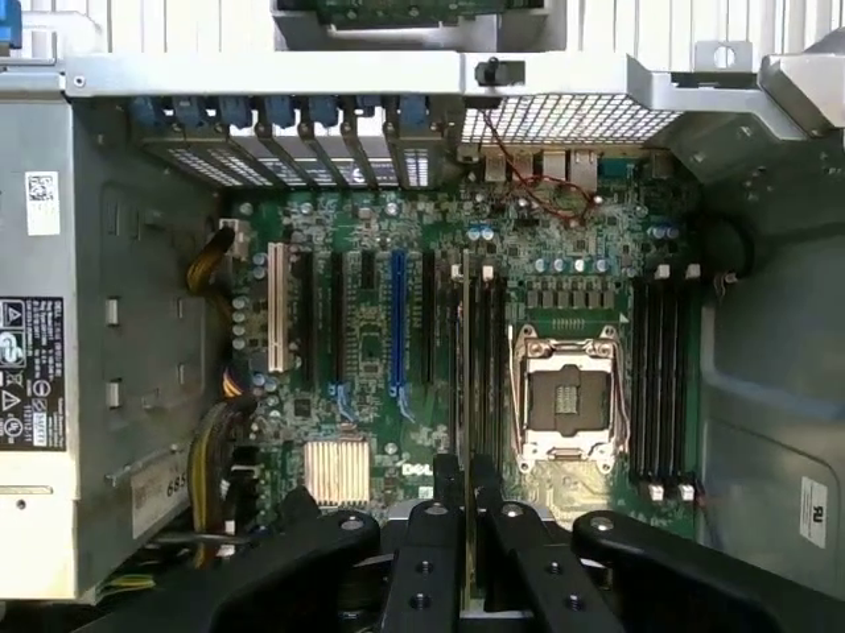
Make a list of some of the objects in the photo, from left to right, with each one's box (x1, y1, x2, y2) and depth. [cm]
blue plastic part: [129, 98, 166, 128]; 23.4 cm
blue plastic part: [173, 96, 210, 128]; 23.4 cm
blue plastic part: [219, 96, 252, 129]; 23.4 cm
green circuit board: [230, 160, 697, 537]; 35.3 cm
blue plastic part: [264, 96, 296, 129]; 23.3 cm
silver finned heatsink: [304, 440, 370, 506]; 35.6 cm
blue plastic part: [309, 96, 339, 128]; 23.3 cm
blue plastic part: [335, 384, 358, 423]; 35.7 cm
blue plastic part: [355, 95, 382, 117]; 23.9 cm
blue plastic part: [389, 251, 408, 397]; 34.8 cm
blue plastic part: [396, 386, 416, 422]; 34.8 cm
blue plastic part: [399, 95, 429, 128]; 23.3 cm
silver CPU socket: [515, 326, 621, 473]; 35.7 cm

